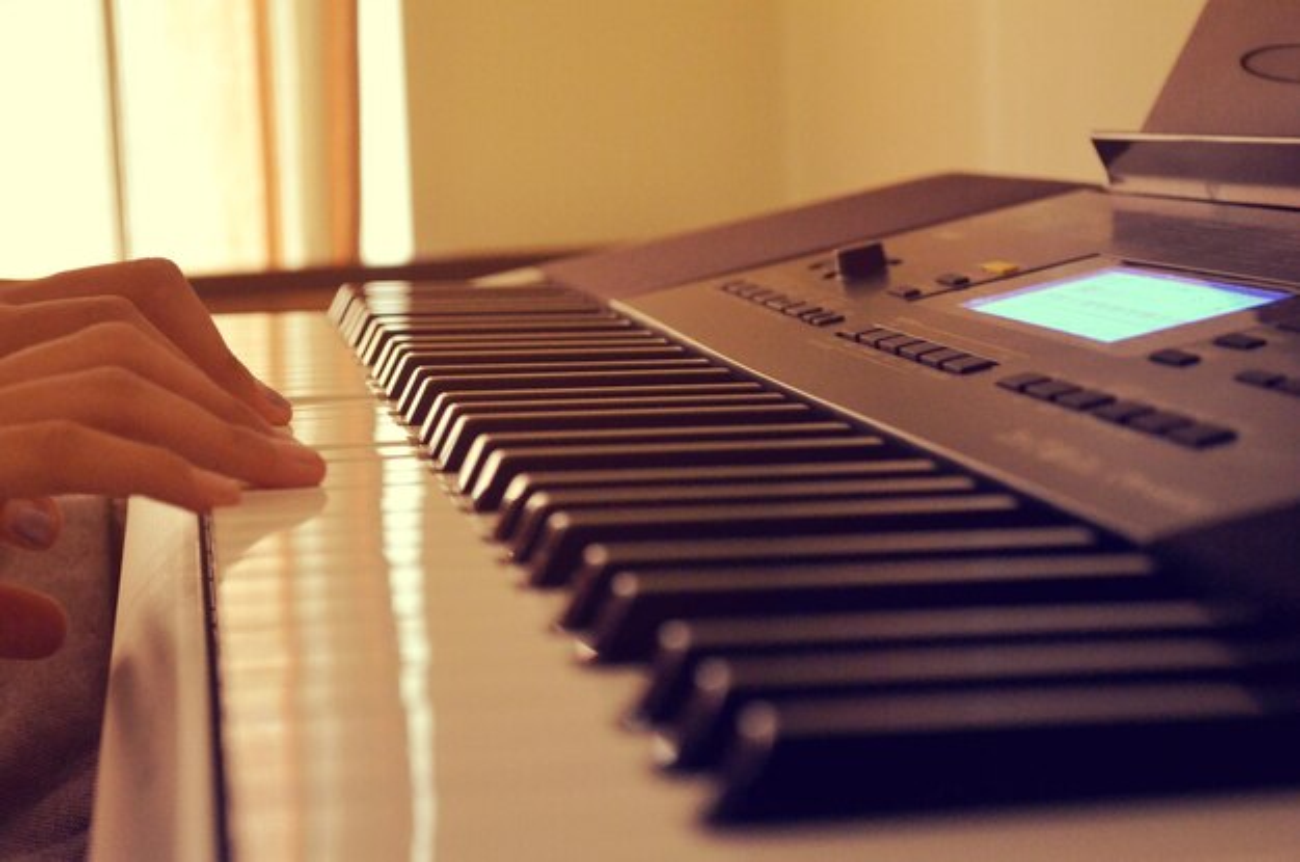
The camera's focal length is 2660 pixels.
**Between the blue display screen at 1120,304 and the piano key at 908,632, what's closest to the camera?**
The piano key.

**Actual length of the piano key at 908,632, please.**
9.1 cm.

